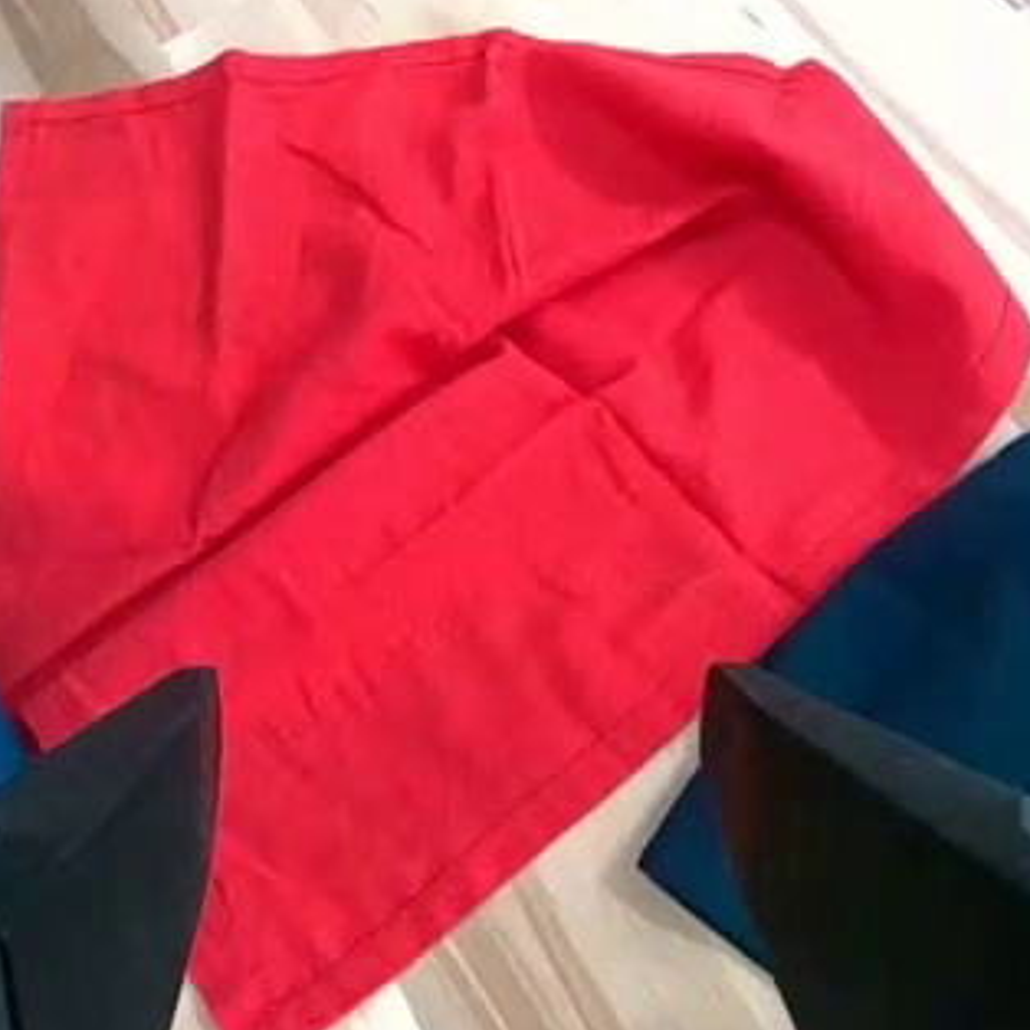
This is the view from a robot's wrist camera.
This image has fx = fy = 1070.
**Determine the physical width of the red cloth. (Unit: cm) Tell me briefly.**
Maybe 38 cm.

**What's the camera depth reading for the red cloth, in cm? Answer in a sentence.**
The depth is 38 cm.

